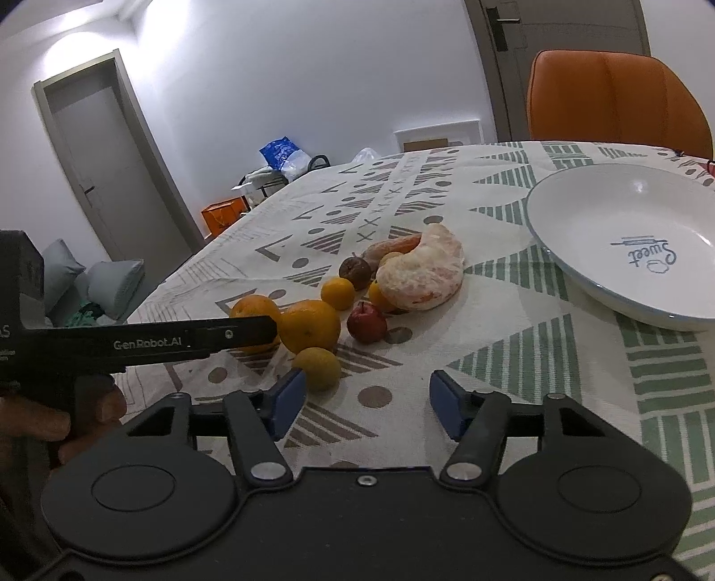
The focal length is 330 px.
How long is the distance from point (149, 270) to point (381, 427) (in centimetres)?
274.5

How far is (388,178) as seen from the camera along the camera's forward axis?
43.8 cm

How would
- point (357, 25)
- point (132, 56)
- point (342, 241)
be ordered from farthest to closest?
1. point (132, 56)
2. point (357, 25)
3. point (342, 241)

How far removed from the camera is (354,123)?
167.6cm

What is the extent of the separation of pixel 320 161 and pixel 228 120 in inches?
30.91

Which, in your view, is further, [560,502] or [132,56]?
[132,56]

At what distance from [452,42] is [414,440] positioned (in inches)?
66.34

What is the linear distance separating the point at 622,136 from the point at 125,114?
3.02 meters

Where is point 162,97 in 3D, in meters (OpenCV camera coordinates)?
(-1.624, -1.565, 1.929)

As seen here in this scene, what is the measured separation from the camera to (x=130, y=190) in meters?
2.04

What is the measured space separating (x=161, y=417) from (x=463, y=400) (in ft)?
0.29

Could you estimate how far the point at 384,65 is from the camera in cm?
139.6

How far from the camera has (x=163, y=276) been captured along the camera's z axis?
2383 millimetres

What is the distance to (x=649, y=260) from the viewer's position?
17.2cm

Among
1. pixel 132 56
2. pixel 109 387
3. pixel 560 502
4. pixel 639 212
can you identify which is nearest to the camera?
pixel 560 502

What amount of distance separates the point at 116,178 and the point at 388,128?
6.755ft

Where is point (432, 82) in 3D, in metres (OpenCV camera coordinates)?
(0.323, -1.043, 1.381)

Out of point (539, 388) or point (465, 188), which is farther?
point (465, 188)

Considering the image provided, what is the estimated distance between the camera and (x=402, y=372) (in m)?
0.18

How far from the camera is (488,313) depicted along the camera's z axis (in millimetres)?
192

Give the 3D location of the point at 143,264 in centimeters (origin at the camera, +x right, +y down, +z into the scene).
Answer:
(-107.0, -14.6, 133.1)

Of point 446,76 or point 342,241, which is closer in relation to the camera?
point 342,241

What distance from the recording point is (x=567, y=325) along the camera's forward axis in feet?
0.54
